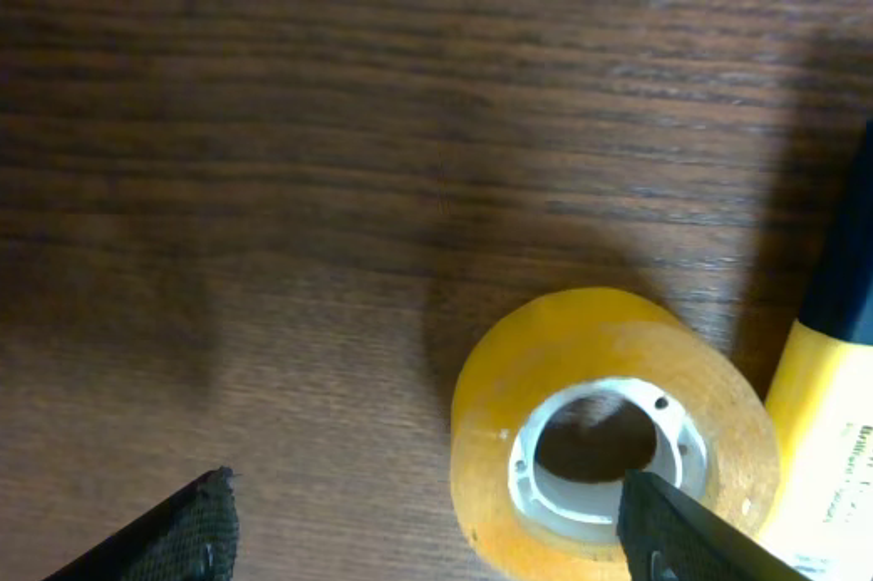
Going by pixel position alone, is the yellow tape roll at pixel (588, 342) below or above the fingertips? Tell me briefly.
In the image, the yellow tape roll at pixel (588, 342) is above the fingertips.
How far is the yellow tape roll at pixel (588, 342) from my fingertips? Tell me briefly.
Looks like 3.9 centimeters.
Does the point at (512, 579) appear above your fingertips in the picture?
No.
